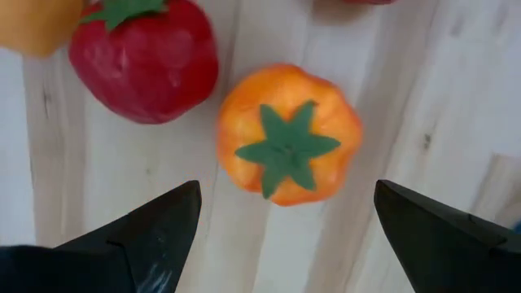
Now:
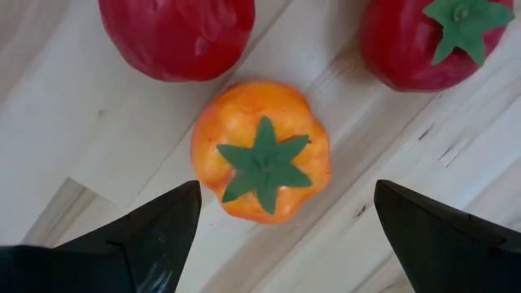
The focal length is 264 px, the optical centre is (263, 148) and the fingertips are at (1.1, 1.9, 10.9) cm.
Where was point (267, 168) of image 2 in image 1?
[290, 150]
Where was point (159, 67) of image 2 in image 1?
[154, 112]
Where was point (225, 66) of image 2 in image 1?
[211, 79]
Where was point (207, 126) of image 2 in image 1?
[222, 140]
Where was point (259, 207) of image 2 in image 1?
[300, 189]
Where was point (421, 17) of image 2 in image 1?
out of view
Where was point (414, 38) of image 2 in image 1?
out of view
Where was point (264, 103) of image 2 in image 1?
[258, 93]
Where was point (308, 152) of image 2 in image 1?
[320, 115]
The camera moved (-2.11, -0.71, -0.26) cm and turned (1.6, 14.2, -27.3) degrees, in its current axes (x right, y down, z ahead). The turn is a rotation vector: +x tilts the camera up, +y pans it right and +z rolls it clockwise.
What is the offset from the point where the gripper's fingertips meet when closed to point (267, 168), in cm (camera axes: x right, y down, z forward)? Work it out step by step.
In image 1: (290, 150)
Lens distortion: small
Without the rotation = (290, 150) rotated by (-1.6, -14.2, 27.3) degrees = (221, 154)
Shift in x = 221 − 267 = -46 px
Pixels from centre = 221 − 263 = -42 px
Depth = (focal length × move right − pixels from centre × move ahead) / shift = (264 × (-2.11) − (-42) × (-0.26)) / (-46) = (-557.04 − 10.92) / (-46) = -567.96 / (-46) = 12.3 cm
Right of the camera = (x − centre x) × depth / focal length = (267 − 263) × 12.3 / 264 = 0.2 cm
Down from the camera = (y − centre y) × depth / focal length = (168 − 148) × 12.3 / 264 = 0.9 cm
From the fingertips = (right, down, depth) − fingertips = (0.2, 0.9, 12.3) − (1.1, 1.9, 10.9) = (-0.9, -1.0, 1.4) cm
Between the fingers? no
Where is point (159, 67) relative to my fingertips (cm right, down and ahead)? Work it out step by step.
In image 1: (154, 112)
Lens distortion: small
Without the rotation = (154, 112) rotated by (-1.6, -14.2, 27.3) degrees = (103, 46)
Shift in x = 103 − 159 = -56 px
Pixels from centre = 103 − 263 = -160 px
Depth = (focal length × move right − pixels from centre × move ahead) / shift = (264 × (-2.11) − (-160) × (-0.26)) / (-56) = (-557.04 − 41.6) / (-56) = -598.64 / (-56) = 10.7 cm
Right of the camera = (x − centre x) × depth / focal length = (159 − 263) × 10.7 / 264 = -4.2 cm
Down from the camera = (y − centre y) × depth / focal length = (67 − 148) × 10.7 / 264 = -3.3 cm
From the fingertips = (right, down, depth) − fingertips = (-4.2, -3.3, 10.7) − (1.1, 1.9, 10.9) = (-5.3, -5.2, -0.2) cm
Between the fingers? no
